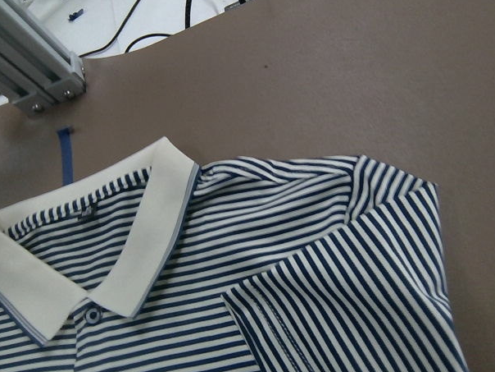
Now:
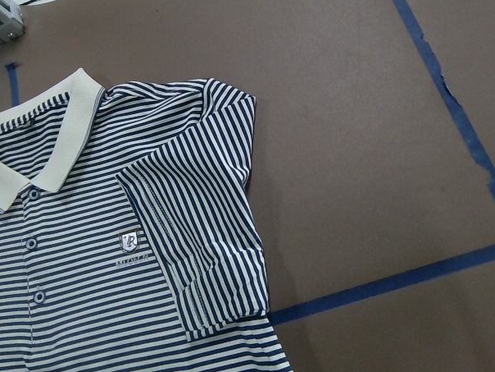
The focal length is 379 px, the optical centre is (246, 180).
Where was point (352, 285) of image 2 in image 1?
out of view
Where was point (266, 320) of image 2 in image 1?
out of view
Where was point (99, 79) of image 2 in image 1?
[190, 152]
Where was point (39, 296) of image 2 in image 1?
out of view
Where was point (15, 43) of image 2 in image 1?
[71, 103]
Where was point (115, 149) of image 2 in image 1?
[218, 252]
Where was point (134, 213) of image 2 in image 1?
[254, 357]
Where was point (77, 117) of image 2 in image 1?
[160, 203]
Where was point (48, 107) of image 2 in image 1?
[118, 189]
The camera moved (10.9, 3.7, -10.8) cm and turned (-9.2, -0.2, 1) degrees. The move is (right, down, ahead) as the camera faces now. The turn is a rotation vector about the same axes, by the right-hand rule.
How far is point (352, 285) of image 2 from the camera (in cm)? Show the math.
Match in image 1: out of view, so can't triangulate
Depth by eye ≈ 28.3 cm
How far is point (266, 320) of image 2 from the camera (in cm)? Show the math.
Match in image 1: out of view, so can't triangulate
Depth by eye ≈ 27.7 cm
